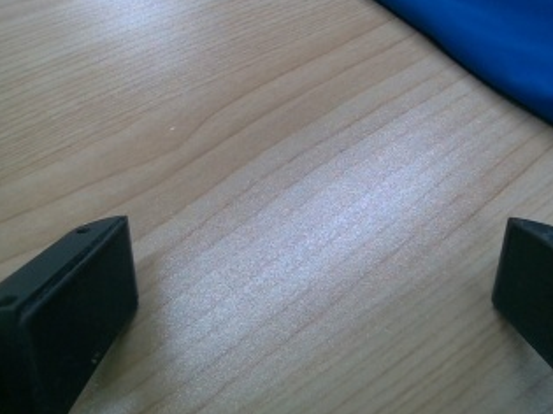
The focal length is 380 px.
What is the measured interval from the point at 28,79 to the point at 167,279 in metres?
0.09

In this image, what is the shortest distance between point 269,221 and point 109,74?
81 mm

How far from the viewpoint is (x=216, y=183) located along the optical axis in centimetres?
11.3

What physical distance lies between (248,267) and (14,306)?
56mm

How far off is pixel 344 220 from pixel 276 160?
1.10 inches

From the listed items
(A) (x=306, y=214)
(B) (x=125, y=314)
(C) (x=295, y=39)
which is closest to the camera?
(B) (x=125, y=314)

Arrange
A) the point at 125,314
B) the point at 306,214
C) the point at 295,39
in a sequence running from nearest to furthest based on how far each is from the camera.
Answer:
the point at 125,314 < the point at 306,214 < the point at 295,39

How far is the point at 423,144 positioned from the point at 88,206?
10.3 cm

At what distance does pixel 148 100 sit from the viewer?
0.419 ft

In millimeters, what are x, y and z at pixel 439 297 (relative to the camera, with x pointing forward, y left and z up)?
(97, -42, -23)

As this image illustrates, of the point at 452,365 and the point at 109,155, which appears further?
the point at 109,155

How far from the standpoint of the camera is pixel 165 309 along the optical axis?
0.10 m

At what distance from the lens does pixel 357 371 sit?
0.09m

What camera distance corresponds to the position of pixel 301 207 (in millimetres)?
109

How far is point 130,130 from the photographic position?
0.12 m

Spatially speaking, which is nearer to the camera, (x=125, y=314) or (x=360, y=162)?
(x=125, y=314)

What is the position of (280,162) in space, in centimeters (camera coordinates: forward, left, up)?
(11.6, -0.1, 1.4)

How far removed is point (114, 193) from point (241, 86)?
55 millimetres

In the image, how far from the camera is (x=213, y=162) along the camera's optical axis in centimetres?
11.6

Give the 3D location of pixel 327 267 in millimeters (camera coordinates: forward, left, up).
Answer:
(101, -14, -16)

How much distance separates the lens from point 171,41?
141mm

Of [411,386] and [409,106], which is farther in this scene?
[409,106]

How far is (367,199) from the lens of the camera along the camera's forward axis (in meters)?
0.11
